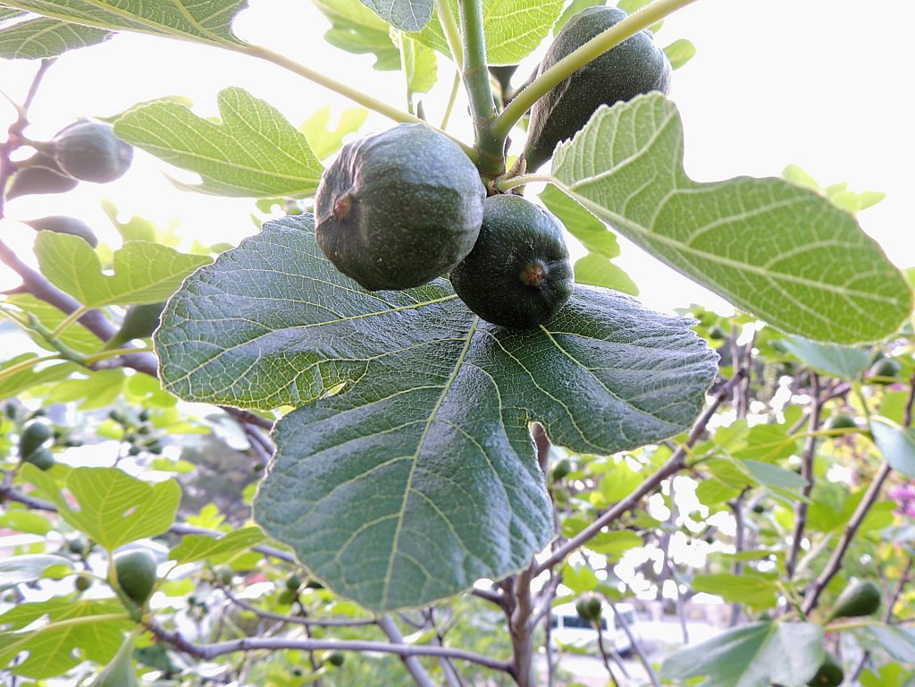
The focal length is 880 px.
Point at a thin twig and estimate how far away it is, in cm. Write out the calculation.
Pixel: (644, 486)
Endpoints: (534, 573), (745, 374)
Apparent size = sqrt((745 - 534)^2 + (573 - 374)^2) = 290 px
True size ≈ 22.3 cm
Depth = focal length * true size / apparent size = 880 * 22.3 / 290 = 67.7 cm
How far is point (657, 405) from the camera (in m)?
0.29
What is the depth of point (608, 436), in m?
0.29
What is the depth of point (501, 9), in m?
0.38
